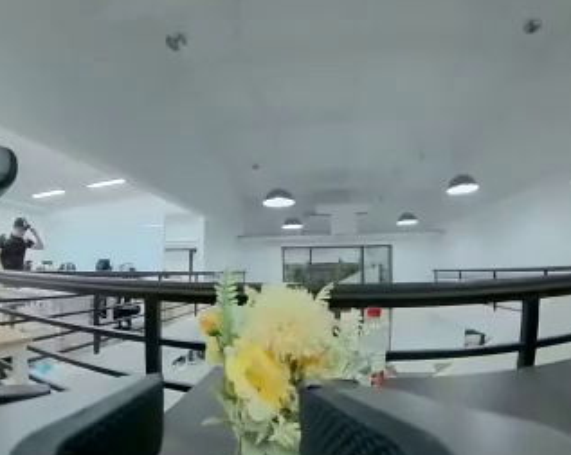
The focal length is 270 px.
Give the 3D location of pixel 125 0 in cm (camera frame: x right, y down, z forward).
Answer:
(-135.7, -216.6, 182.4)

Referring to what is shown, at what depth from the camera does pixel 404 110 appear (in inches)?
159.06

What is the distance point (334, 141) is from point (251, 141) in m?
1.471

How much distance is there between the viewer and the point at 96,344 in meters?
2.230

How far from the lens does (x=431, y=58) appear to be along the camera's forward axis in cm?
301.2

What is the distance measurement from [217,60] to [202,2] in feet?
2.588

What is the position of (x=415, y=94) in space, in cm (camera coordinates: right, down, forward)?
(191.6, -190.1, 368.9)

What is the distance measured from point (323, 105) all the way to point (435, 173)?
11.903ft

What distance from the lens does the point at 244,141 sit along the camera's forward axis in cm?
464.3

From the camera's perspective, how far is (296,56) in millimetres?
2997

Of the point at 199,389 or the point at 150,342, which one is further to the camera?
the point at 150,342

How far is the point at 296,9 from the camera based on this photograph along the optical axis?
7.729 ft

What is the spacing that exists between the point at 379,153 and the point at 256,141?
2.374 m

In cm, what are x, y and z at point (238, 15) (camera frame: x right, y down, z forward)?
(-37.4, -214.4, 233.2)

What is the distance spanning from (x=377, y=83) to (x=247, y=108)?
6.058ft

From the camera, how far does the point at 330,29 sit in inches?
103.95

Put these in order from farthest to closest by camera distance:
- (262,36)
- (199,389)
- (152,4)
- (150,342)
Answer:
(262,36), (152,4), (150,342), (199,389)

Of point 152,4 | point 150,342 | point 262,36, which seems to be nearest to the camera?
point 150,342

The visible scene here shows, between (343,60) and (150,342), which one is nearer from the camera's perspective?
(150,342)

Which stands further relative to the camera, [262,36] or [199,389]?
[262,36]

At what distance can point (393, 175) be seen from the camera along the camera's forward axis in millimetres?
6161

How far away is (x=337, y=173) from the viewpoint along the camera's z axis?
19.932ft

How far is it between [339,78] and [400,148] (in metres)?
2.229
